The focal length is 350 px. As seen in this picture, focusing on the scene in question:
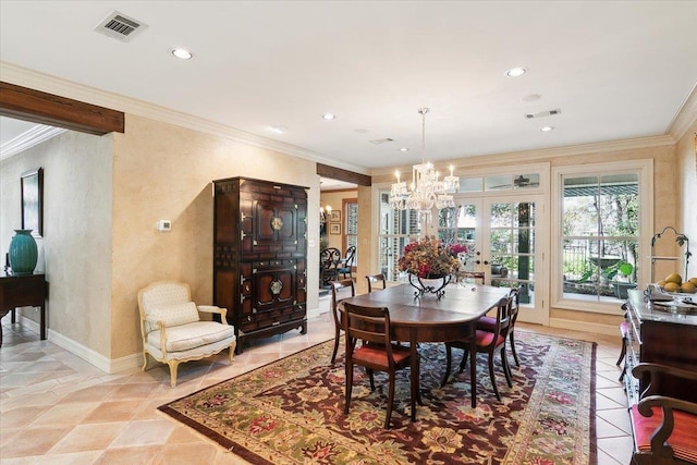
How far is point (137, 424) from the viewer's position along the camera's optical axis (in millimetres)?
2537

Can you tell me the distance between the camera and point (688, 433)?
5.32ft

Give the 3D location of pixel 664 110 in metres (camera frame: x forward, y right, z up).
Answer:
(3.65, 3.34, 1.29)

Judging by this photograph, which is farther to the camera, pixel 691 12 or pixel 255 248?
pixel 255 248

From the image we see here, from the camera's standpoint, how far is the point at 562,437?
7.82ft

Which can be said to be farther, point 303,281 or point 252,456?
point 303,281

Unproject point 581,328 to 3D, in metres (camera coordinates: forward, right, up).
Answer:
(5.12, 3.45, -1.42)

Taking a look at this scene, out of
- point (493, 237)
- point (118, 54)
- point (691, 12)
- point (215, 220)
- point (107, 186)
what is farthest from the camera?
point (493, 237)

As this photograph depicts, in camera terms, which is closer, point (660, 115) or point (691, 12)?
point (691, 12)

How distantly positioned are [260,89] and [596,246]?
16.8 feet

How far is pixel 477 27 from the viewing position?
2.21 metres

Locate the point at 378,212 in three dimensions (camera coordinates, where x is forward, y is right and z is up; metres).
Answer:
(7.23, 0.63, 0.41)

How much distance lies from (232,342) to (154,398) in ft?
2.83

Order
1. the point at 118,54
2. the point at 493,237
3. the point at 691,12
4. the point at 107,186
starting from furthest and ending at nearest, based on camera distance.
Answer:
the point at 493,237, the point at 107,186, the point at 118,54, the point at 691,12

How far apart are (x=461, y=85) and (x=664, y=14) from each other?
1.35 metres

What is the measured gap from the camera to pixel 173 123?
12.8 feet

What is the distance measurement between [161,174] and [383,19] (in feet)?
9.56

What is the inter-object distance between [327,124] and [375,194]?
3128 millimetres

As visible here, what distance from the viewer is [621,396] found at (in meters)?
2.98

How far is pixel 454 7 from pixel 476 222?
444cm

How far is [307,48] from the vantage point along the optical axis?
8.14ft

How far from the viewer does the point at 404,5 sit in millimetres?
2004

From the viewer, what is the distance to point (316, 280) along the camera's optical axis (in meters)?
5.79
